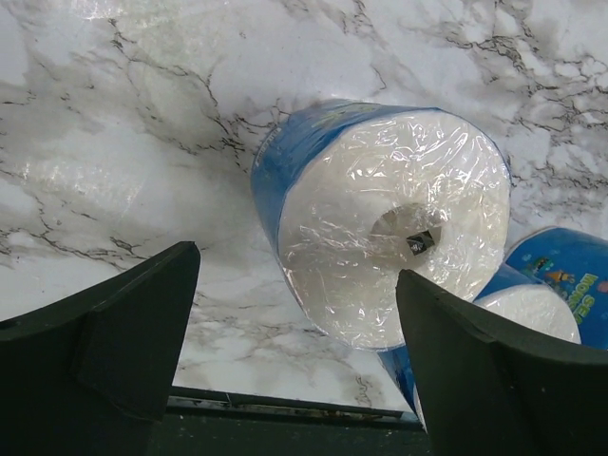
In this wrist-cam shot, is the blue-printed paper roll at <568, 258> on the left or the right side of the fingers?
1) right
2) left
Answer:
1
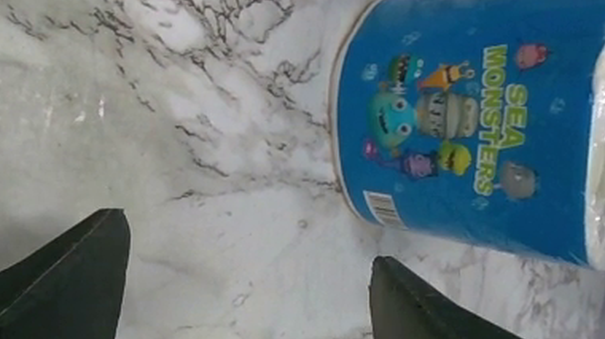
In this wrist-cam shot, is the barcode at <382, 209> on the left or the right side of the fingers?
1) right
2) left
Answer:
1
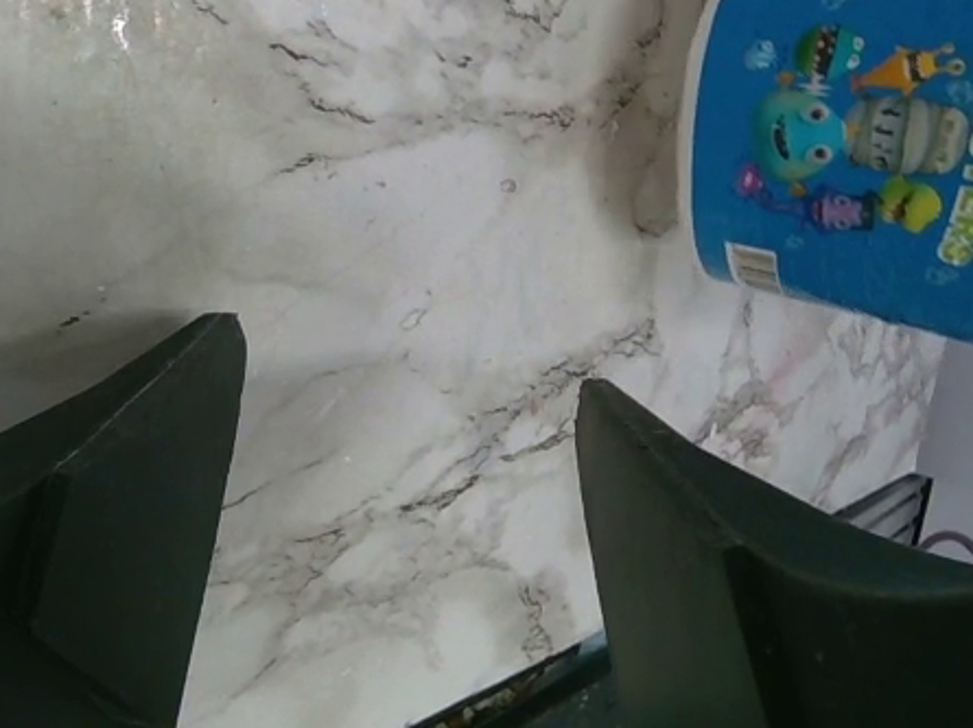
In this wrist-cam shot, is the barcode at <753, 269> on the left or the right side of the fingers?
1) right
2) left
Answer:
1
